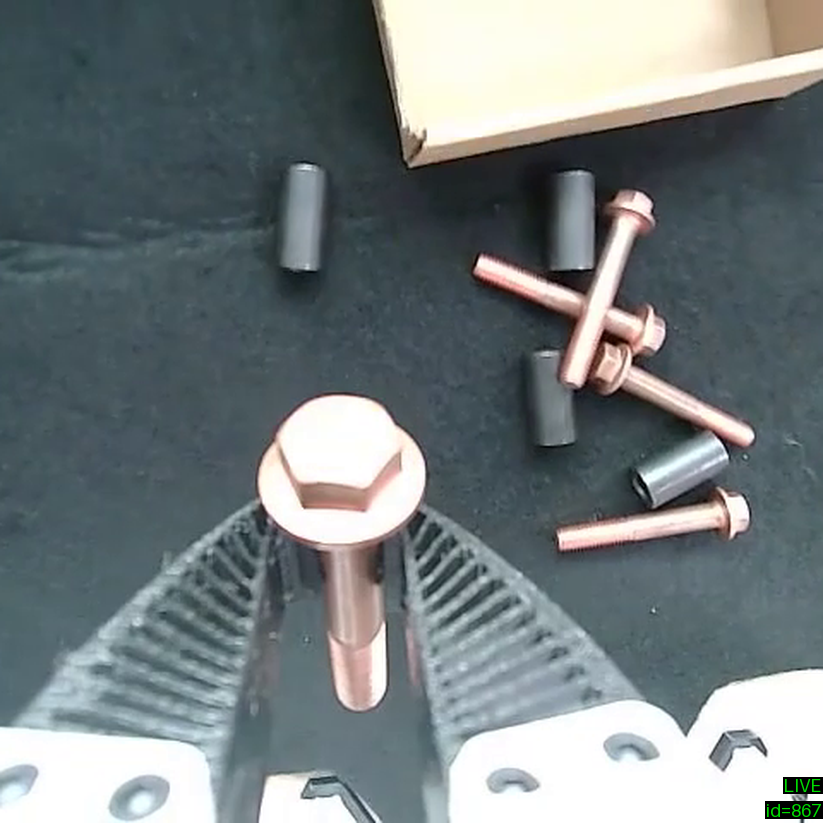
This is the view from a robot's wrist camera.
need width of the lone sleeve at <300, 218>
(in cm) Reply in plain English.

Best guess: 1.7 cm.

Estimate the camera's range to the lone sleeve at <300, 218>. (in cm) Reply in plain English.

27.4 cm from the camera.

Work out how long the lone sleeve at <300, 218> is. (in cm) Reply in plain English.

I make the lone sleeve at <300, 218> about 3.9 cm.

